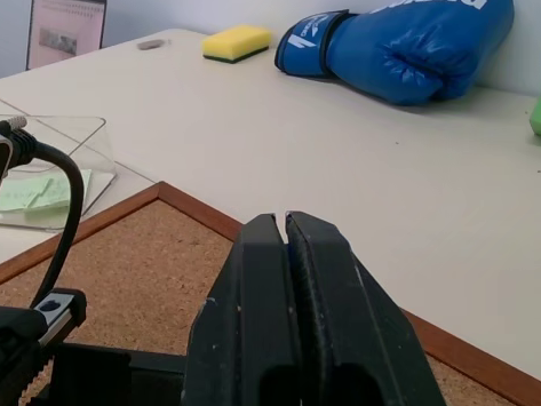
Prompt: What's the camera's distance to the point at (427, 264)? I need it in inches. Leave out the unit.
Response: 11.9

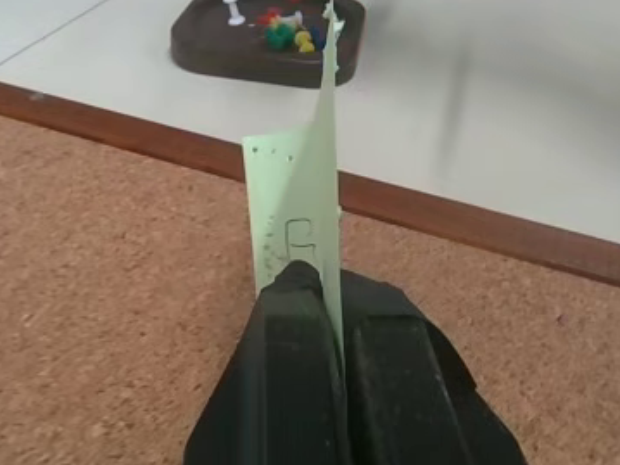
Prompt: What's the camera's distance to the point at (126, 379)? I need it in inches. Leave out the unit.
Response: 6.2

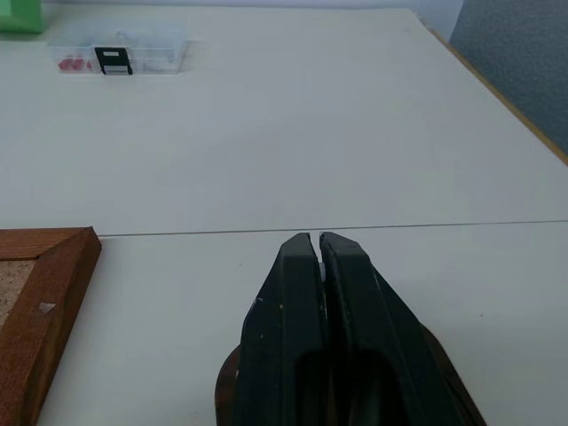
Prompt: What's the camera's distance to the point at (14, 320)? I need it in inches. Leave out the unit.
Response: 5.4

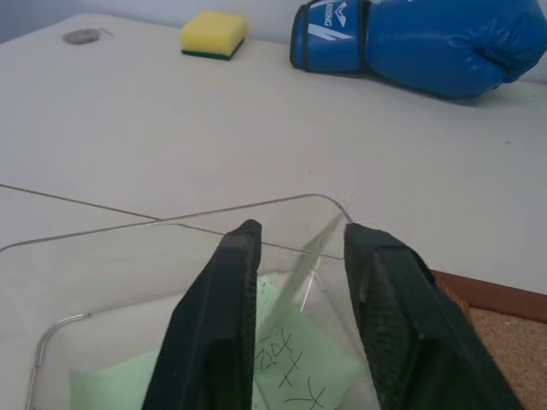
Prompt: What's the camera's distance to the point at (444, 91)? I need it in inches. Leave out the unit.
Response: 15.7

